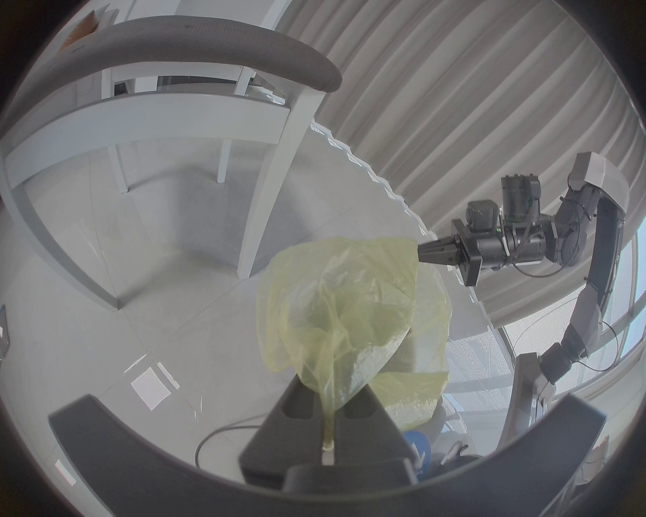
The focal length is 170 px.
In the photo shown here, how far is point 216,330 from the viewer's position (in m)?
0.332

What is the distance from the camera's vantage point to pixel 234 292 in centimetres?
39.4

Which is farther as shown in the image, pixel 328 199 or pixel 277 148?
pixel 328 199

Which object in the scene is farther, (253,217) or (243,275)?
(243,275)

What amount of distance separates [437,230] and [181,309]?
150.5cm

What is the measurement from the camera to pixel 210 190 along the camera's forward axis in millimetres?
494

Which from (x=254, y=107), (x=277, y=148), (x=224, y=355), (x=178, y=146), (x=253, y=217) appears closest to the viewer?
(x=254, y=107)

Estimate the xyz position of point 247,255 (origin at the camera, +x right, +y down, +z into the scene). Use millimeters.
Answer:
(-151, -6, 334)

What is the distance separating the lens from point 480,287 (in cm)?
115.2

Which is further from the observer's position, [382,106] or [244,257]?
[382,106]

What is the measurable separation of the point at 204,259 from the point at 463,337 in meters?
1.340

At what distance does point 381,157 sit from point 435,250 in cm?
123.1

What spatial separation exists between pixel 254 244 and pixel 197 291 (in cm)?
19.9

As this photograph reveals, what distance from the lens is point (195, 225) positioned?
41.8 cm

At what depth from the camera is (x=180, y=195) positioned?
0.432 meters

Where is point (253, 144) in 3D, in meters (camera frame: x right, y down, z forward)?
(-0.344, -0.565, 0.736)

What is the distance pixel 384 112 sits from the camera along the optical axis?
92.9 centimetres

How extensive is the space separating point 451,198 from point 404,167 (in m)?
0.403

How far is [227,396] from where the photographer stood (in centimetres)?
27.2

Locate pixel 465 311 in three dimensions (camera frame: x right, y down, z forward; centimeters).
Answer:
(103.7, 38.6, 101.5)

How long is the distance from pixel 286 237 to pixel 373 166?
1.067 meters

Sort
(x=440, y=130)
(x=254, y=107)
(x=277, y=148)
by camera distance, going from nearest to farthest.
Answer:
1. (x=254, y=107)
2. (x=277, y=148)
3. (x=440, y=130)

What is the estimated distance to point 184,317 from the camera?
307 millimetres
